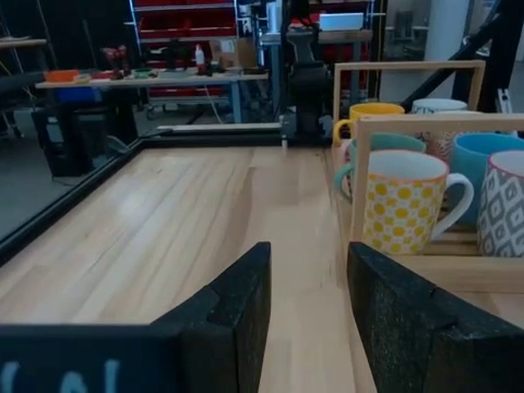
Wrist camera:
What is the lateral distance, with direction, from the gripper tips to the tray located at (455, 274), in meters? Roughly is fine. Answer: right 0.15 meters
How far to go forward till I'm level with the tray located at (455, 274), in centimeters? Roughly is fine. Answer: 19 centimeters
